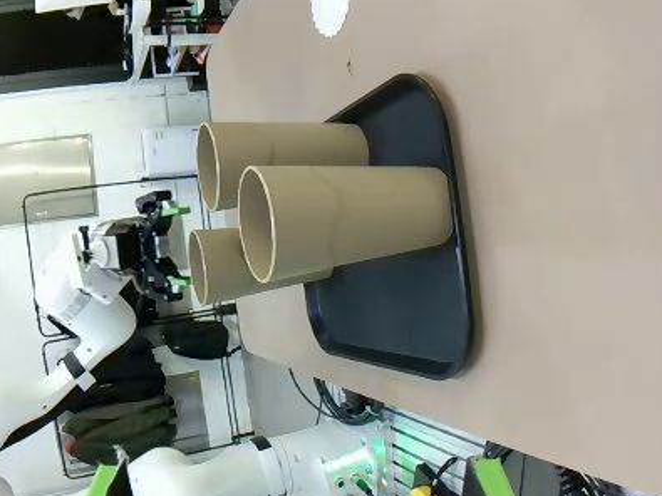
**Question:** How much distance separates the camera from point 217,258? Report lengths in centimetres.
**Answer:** Approximately 63.6cm.

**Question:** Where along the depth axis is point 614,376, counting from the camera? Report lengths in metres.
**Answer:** About 0.346m from the camera.

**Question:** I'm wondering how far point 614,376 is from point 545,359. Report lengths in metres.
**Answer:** ~0.065m

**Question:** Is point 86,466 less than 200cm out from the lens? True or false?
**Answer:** false

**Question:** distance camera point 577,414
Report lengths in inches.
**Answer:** 14.8in.

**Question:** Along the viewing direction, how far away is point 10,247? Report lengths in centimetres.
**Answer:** Somewhere near 375.8cm.

